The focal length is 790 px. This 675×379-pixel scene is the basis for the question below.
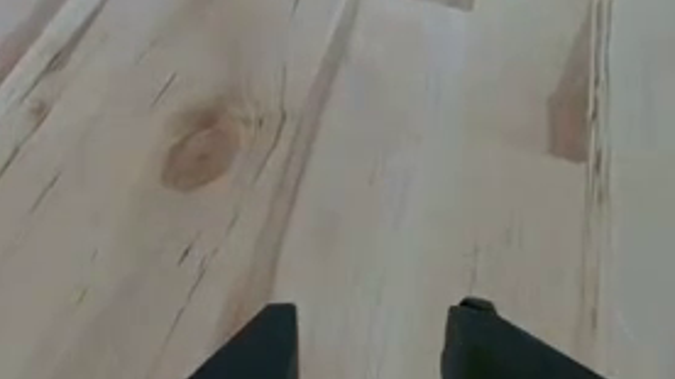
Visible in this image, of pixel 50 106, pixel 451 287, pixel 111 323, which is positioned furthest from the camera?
pixel 50 106

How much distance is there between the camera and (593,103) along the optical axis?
0.857 feet

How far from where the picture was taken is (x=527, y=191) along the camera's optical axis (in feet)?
0.759

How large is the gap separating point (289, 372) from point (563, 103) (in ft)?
0.648

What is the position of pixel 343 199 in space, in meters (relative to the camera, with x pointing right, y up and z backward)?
(0.001, -0.003, -0.220)

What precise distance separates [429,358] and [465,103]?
94mm

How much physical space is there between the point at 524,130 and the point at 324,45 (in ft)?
0.231

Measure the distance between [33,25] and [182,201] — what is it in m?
0.087

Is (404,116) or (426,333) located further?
(404,116)

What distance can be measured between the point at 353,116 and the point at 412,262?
0.056 m

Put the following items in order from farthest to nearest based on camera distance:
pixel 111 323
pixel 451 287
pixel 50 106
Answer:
1. pixel 50 106
2. pixel 451 287
3. pixel 111 323

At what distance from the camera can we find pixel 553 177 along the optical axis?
237 millimetres

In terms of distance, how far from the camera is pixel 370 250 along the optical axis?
0.210m

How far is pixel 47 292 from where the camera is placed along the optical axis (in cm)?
18.7

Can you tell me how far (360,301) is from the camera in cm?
19.9

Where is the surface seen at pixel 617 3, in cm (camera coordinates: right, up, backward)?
(10.5, 7.0, -30.2)

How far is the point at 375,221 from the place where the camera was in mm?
216

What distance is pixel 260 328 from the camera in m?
0.096

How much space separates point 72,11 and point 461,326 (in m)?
0.201

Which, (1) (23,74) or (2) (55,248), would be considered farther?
(1) (23,74)

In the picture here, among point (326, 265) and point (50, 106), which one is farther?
point (50, 106)

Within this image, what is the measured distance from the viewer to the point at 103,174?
8.41 inches

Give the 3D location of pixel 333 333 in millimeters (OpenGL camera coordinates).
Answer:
(-1, -35, -191)
